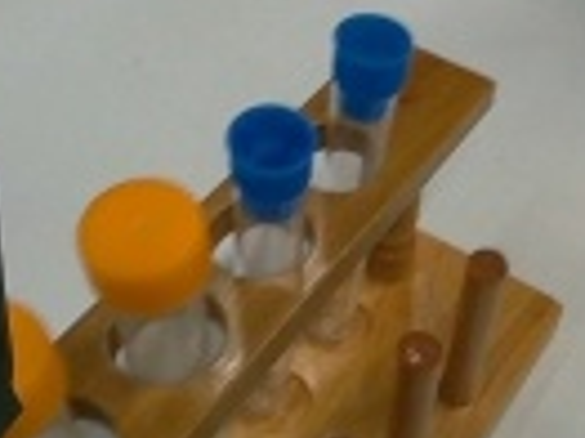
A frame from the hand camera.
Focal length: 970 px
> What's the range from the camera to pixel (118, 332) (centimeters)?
17.8 centimeters
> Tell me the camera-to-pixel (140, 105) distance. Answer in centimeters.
36.3 centimeters
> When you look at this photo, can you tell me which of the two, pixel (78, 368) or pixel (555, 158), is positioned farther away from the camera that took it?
Pixel (555, 158)
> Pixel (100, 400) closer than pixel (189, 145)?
Yes
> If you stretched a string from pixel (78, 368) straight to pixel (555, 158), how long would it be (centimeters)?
21.1 centimeters
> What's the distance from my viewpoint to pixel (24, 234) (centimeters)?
32.3 centimeters
